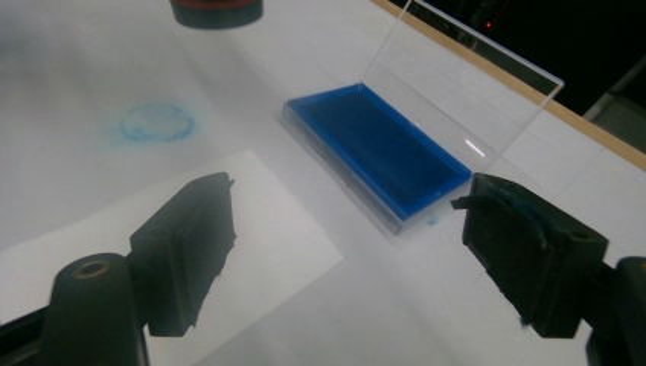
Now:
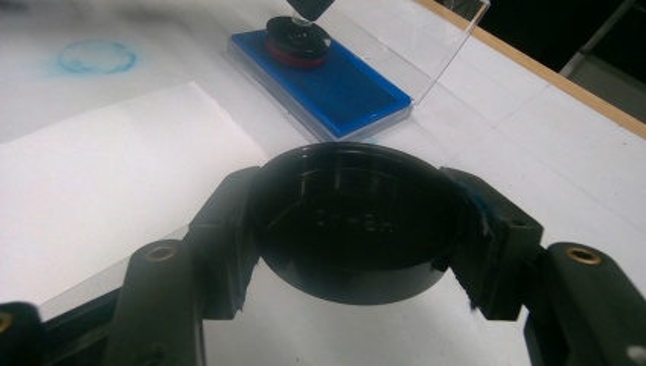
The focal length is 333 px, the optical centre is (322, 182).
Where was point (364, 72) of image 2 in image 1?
[421, 141]
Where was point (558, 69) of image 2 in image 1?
[585, 109]
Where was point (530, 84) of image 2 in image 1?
[585, 148]
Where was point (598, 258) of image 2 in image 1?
on the gripper
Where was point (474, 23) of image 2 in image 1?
[546, 103]
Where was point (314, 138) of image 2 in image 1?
[378, 219]
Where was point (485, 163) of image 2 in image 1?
hidden
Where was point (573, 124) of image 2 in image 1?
[637, 195]
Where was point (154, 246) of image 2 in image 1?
on the gripper
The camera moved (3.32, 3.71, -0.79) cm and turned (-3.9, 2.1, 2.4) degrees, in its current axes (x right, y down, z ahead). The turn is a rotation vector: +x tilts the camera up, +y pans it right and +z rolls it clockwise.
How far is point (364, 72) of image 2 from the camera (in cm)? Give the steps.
Same point in image 1: (421, 141)
Lens distortion: small
With the camera's turn undone = (421, 141) rotated by (3.9, -2.1, -2.4) degrees = (407, 114)
Disparity in x = 407 - 364 = 43 px
Pixels from centre = 407 - 322 = 85 px
Depth = (focal length · move right - pixels from centre · move ahead) / disparity = (333 · 3.32 - 85 · (-0.79)) / 43 = (1105.56 - (-67.15)) / 43 = 1172.71 / 43 = 27.3 cm
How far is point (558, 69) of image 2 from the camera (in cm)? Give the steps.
Same point in image 1: (585, 109)
Lens distortion: small
With the camera's turn undone = (585, 109) rotated by (3.9, -2.1, -2.4) degrees = (567, 77)
Disparity in x = 567 - 558 = 9 px, too small to triangulate
Depth by eye ≈ 144.2 cm
